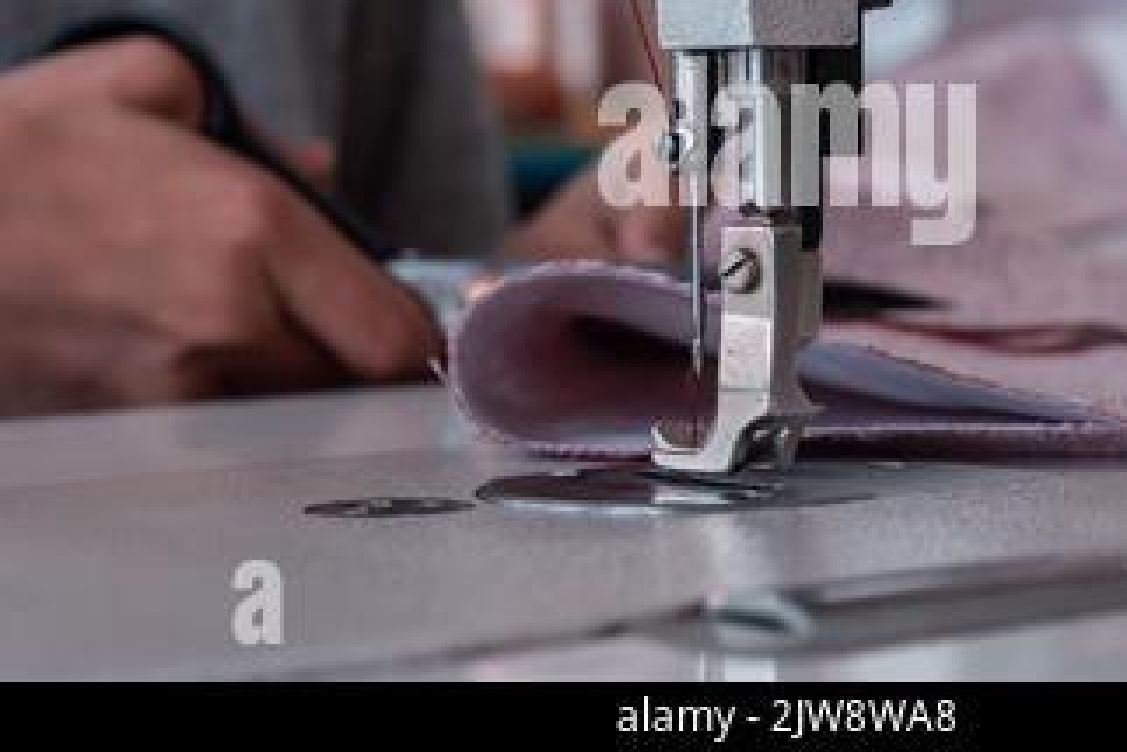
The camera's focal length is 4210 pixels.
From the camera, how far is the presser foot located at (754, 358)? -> 60.7 centimetres
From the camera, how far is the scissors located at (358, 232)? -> 80.5 centimetres
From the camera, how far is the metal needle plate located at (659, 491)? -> 61.1 centimetres
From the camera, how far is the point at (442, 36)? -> 98.6 centimetres
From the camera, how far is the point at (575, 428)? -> 67.2 centimetres
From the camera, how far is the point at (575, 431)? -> 67.1 centimetres
